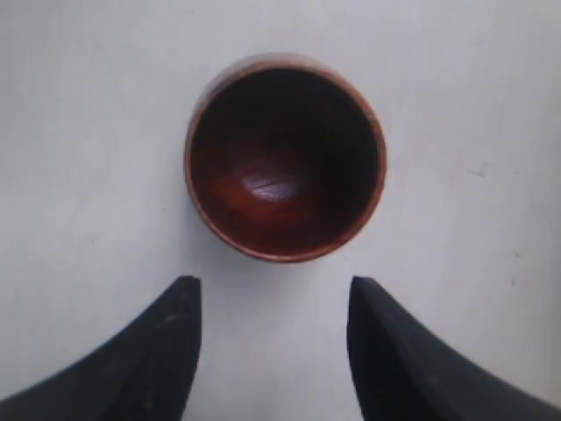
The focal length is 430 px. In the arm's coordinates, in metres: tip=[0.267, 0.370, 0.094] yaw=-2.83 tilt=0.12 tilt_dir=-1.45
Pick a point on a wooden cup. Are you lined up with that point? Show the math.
Wooden cup: at (285, 161)
Where the gripper would land: (273, 258)
Offset right in the image ≈ 0.006 m
Offset up in the image ≈ 0.025 m
Image right, in the arm's axes = (cos(yaw), sin(yaw)) = (cos(-2.83), sin(-2.83)) = (-0.952, -0.307)
Image up, in the arm's axes = (-sin(yaw), cos(yaw)) = (0.307, -0.952)
Move = offset right × image right + offset up × image up = 0.006 × (-0.952, -0.307) + 0.025 × (0.307, -0.952) = (0.002, -0.026) m
Goal = tip + move = (0.267, 0.370) + (0.002, -0.026) = (0.269, 0.344) m
Distance to move = √(0.002² + (-0.026)²) = 0.026 m
Lined up (within 0.02 m)? 0.026 ≥ 0.02, so no
